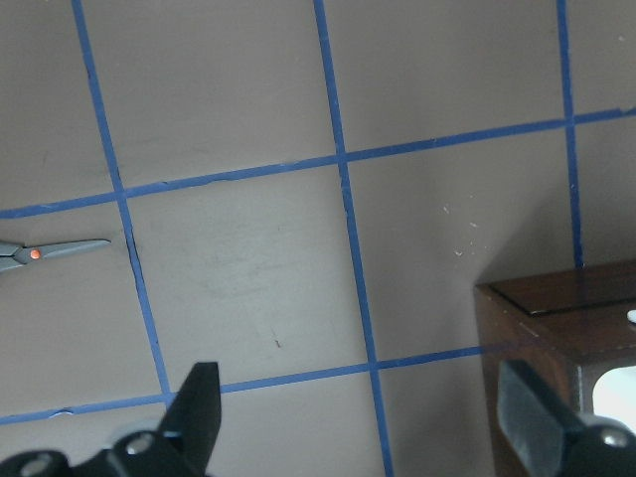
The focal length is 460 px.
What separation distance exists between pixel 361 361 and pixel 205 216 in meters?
0.235

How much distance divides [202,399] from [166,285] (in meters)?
0.402

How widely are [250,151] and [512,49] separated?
29.2 cm

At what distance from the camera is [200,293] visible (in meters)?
0.505

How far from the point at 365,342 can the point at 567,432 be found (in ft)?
1.343

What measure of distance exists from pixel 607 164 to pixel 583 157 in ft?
0.089

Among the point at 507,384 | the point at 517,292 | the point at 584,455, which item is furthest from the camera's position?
the point at 517,292

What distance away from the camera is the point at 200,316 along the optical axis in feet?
1.667

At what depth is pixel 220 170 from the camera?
1.606 feet

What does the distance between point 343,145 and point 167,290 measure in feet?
0.814

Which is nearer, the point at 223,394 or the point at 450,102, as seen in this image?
the point at 450,102

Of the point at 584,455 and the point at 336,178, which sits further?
the point at 336,178

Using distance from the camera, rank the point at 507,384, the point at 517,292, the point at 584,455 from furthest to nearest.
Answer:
the point at 517,292, the point at 507,384, the point at 584,455

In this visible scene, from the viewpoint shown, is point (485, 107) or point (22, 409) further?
point (22, 409)

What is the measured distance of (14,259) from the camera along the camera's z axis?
0.493m

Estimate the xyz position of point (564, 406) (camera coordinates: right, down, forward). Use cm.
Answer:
(6.2, 4.3, 11.7)

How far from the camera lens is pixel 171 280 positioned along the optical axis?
0.503 meters

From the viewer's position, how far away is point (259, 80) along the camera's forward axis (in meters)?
0.480

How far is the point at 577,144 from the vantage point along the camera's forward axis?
48.8 centimetres

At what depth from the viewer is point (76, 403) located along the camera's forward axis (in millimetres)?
520

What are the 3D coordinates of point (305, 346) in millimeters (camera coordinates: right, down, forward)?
(-19, 121, 512)

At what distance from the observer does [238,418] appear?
20.59 inches

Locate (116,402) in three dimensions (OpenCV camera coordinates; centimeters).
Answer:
(-23.2, 18.7, 51.9)
